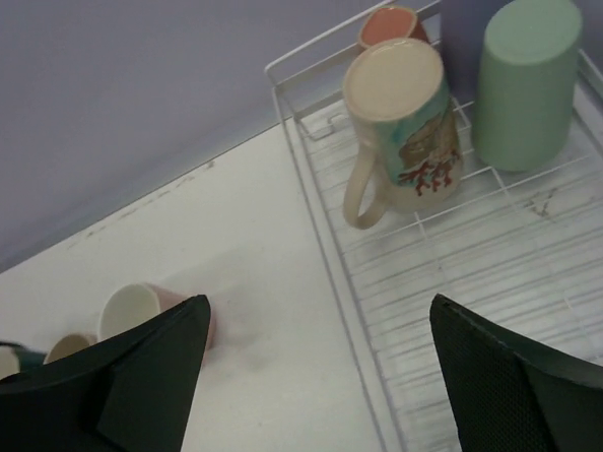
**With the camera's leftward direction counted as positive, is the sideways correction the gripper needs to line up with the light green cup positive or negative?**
Negative

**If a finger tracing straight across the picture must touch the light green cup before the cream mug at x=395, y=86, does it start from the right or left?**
Right

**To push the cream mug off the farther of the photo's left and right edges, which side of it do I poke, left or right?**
Right

